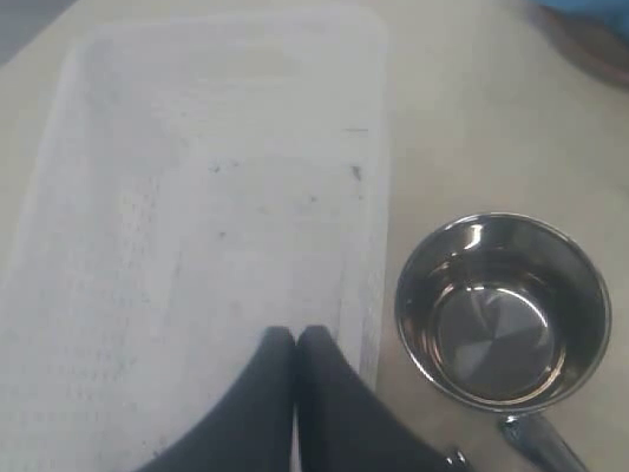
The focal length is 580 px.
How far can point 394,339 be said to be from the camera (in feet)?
0.907

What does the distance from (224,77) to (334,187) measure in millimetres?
80

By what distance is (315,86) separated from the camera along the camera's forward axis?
0.274 meters

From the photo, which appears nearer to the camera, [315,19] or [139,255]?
[315,19]

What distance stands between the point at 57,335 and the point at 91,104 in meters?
0.105

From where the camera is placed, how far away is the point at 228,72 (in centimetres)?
27.4

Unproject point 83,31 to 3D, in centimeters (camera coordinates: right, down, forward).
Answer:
(-16.0, -14.2, 40.0)

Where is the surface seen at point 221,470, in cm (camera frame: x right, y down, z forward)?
(-1.0, 2.6, 6.5)

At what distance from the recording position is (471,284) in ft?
0.837

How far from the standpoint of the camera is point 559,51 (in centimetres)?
30.4

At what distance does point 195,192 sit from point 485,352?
0.581ft

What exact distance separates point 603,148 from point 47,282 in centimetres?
26.0

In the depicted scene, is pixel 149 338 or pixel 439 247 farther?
pixel 149 338

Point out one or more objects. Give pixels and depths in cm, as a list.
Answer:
- small reddish-brown plate (598, 56): 29.3 cm
- cup (502, 312): 25.3 cm

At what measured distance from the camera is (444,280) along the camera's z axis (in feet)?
0.803

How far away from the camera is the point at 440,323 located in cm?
25.7

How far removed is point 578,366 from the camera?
195 millimetres

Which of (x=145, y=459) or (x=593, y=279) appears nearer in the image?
(x=593, y=279)
